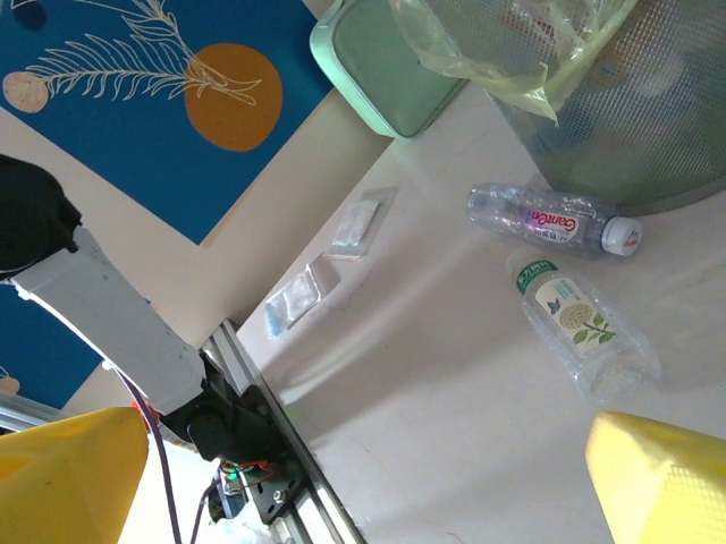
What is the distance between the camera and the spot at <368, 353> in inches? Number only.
21.2

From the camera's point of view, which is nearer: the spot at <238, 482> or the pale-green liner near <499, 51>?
pale-green liner near <499, 51>

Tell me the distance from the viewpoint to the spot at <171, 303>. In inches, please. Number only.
30.1

